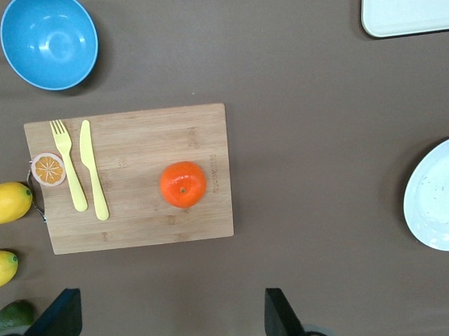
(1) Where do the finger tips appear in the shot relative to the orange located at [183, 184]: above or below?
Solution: Below
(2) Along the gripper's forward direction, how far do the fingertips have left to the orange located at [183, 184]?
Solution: 32.2 centimeters
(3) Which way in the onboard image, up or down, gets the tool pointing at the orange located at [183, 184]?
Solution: Up
